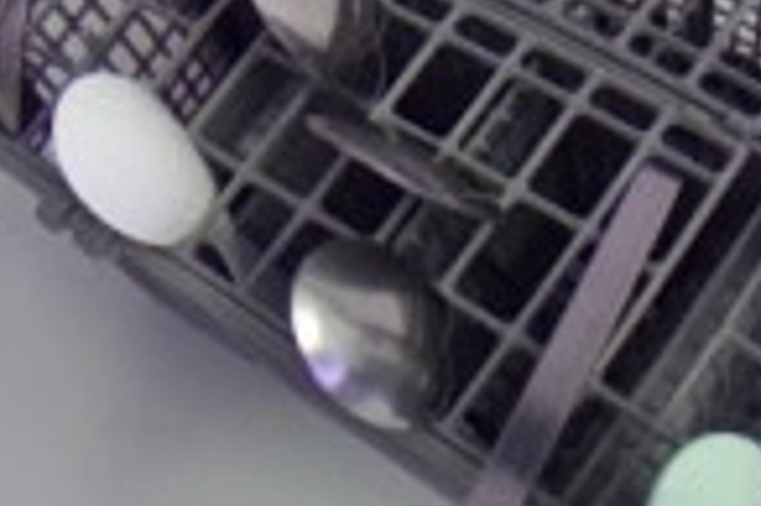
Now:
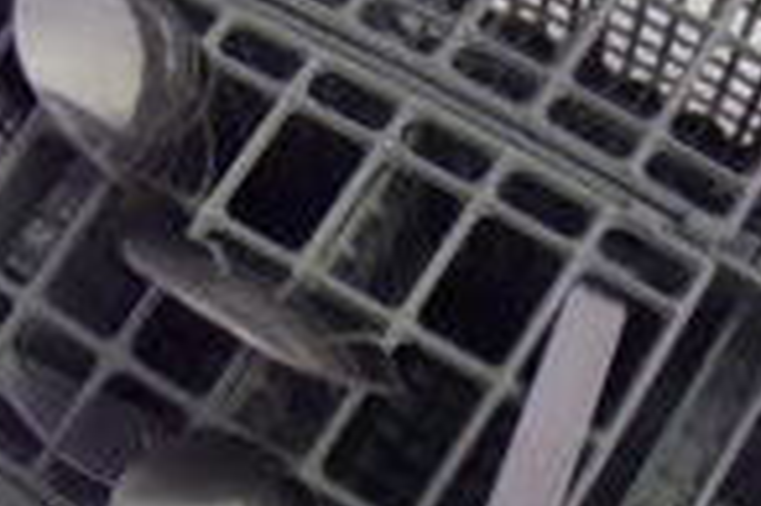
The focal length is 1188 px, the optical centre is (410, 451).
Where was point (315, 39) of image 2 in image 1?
out of view
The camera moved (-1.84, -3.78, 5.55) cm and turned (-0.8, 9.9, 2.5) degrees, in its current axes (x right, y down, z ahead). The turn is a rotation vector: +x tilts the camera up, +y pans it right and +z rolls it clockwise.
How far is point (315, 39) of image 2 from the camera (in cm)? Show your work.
Same point in image 1: out of view, so can't triangulate
Estimated depth ≈ 15.0 cm
